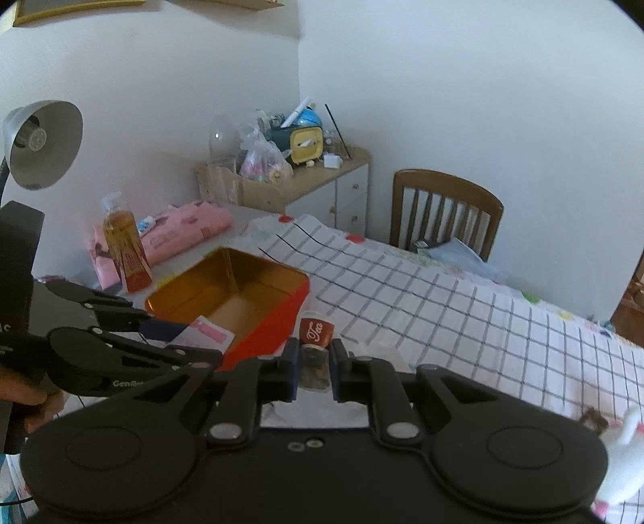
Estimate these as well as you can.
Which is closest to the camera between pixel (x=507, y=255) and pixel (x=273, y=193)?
Looks like pixel (x=273, y=193).
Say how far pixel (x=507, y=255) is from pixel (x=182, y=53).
Close to 1396 millimeters.
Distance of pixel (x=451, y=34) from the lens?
The camera is 740 millimeters from pixel (x=451, y=34).
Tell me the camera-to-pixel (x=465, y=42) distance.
Looks like 732 millimeters.
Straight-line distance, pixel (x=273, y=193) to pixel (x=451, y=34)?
~892 millimeters
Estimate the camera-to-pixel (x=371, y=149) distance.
Somewhere near 1170 millimeters.
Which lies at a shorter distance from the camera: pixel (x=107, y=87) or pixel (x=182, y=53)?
It's pixel (x=107, y=87).
